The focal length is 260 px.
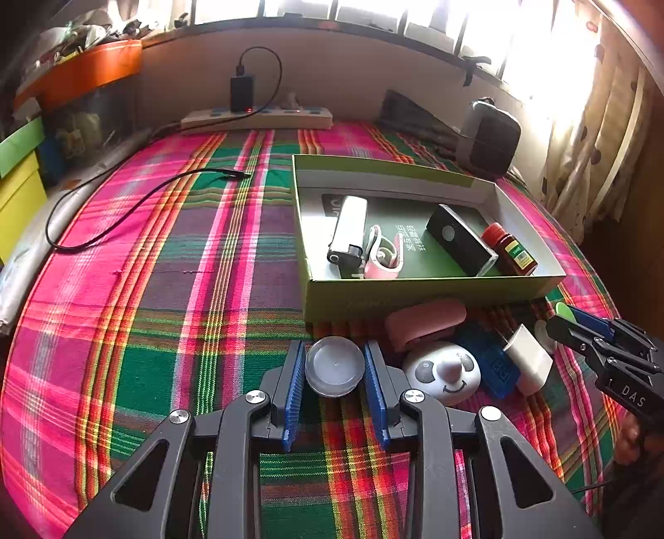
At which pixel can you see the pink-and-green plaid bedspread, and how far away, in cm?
[145,290], 13.6 cm

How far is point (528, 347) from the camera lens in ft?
0.419

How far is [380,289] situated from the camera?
124 mm

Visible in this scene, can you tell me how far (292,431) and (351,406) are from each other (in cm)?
5.3

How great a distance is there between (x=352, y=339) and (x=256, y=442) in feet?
0.283

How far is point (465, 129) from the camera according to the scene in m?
0.327

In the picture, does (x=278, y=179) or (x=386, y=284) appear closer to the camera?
(x=386, y=284)

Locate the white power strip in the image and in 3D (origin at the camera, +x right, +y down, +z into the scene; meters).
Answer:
(257, 118), at (-0.118, -0.262, 0.337)

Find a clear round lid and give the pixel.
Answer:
[334,366]

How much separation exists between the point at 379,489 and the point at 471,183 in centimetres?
29.8

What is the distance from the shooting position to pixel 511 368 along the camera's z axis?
4.83 inches

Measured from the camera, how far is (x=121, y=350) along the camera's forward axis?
108mm

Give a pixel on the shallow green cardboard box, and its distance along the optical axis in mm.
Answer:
(415, 290), 130 mm

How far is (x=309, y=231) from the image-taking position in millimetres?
189

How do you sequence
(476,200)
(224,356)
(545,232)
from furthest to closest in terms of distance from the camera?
(545,232), (476,200), (224,356)

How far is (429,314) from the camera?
0.131 meters

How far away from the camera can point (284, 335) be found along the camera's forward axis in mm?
135

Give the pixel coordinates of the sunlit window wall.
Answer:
(332, 13)

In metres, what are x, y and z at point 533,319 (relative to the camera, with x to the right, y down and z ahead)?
(0.176, 0.032, 0.171)

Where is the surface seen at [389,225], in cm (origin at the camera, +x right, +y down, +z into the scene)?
(4.9, -4.8, 20.9)

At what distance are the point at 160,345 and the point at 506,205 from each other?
0.346 meters

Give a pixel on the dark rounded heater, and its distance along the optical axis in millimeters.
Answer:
(490, 137), 314 millimeters

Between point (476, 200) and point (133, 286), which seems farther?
point (476, 200)
